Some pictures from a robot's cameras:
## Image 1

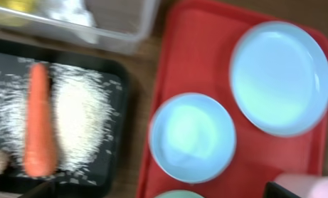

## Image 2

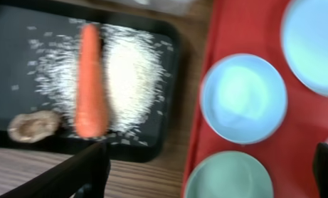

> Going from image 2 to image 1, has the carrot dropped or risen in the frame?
Dropped
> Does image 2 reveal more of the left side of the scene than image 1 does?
Yes
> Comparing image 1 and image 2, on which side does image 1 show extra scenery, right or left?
Right
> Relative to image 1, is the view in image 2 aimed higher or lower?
Lower
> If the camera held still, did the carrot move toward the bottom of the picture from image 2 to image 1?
Yes
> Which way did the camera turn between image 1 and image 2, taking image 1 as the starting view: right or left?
Left
